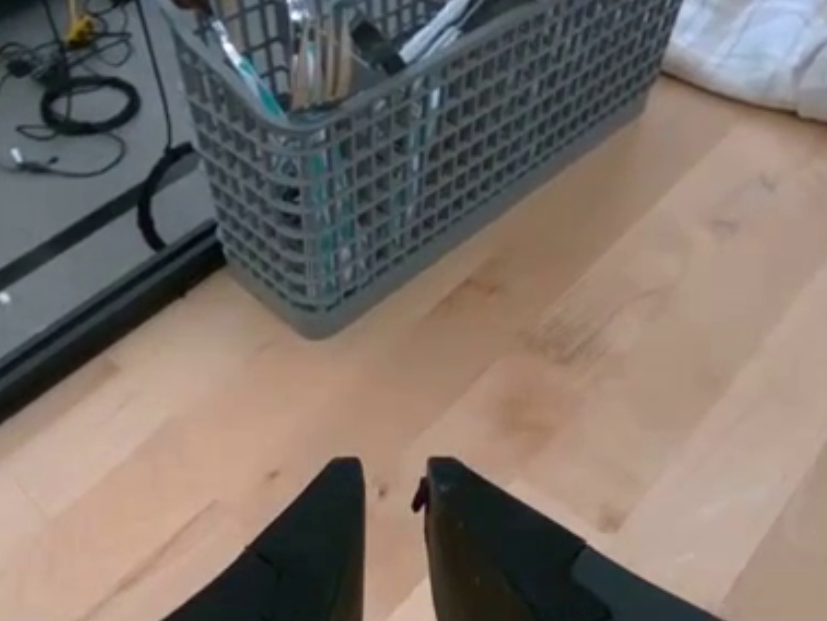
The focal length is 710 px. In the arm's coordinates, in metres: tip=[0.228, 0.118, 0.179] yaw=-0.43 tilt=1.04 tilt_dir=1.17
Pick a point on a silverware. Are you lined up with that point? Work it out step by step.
Silverware: pixel (327, 38)
Where the gripper would land, going straight down: below the image
Error right in the image ~ -0.014 m
Error up in the image ~ 0.195 m
Image right, in the arm's axes = (cos(yaw), sin(yaw)) = (cos(-0.43), sin(-0.43)) = (0.909, -0.417)
Image up, in the arm's axes = (-sin(yaw), cos(yaw)) = (0.417, 0.909)
Move = error right * image right + error up * image up = -0.014 * (0.909, -0.417) + 0.195 * (0.417, 0.909) = (0.069, 0.183) m
Goal = tip + move = (0.228, 0.118) + (0.069, 0.183) = (0.297, 0.301) m
Length of the move = sqrt(0.069**2 + 0.183**2) = 0.196 m
Lined up (within 0.02 m)? 0.196 >= 0.02, so no
